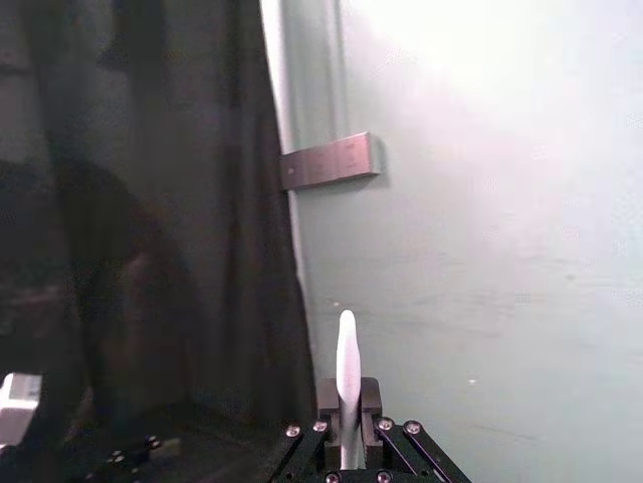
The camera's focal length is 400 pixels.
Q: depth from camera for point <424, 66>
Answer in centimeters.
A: 78.4 cm
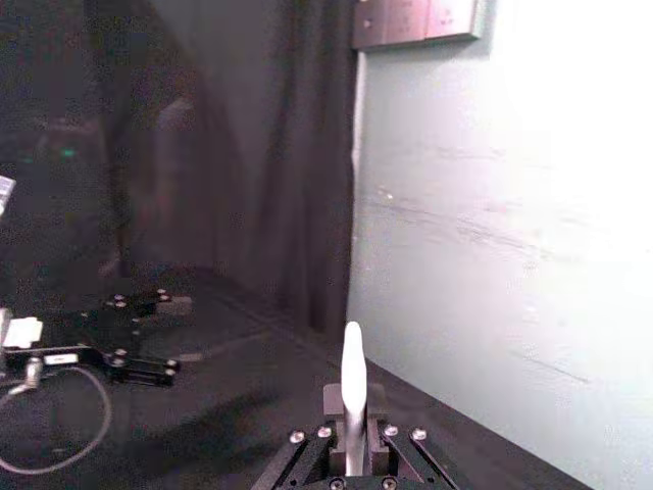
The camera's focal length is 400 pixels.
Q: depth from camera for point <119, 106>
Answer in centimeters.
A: 70.5 cm
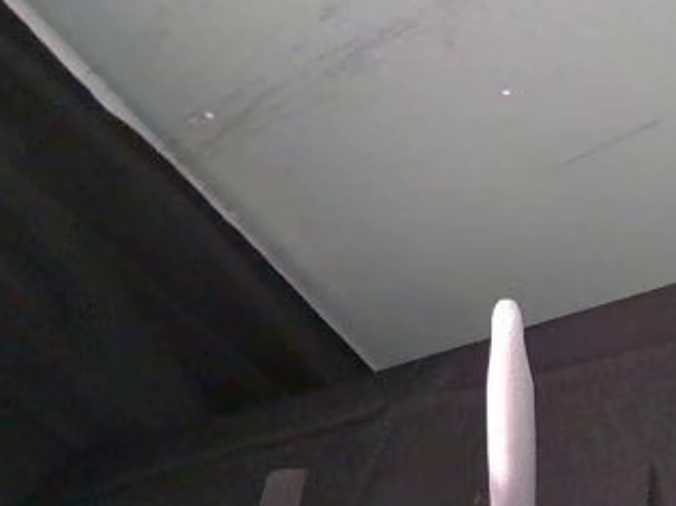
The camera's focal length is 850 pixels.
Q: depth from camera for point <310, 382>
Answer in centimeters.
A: 106.5 cm
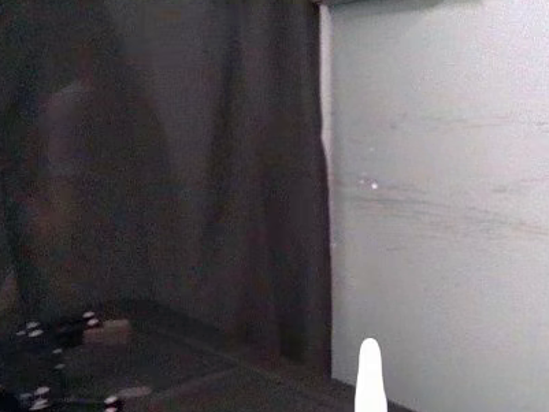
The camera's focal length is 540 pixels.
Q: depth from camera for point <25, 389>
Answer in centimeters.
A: 35.8 cm
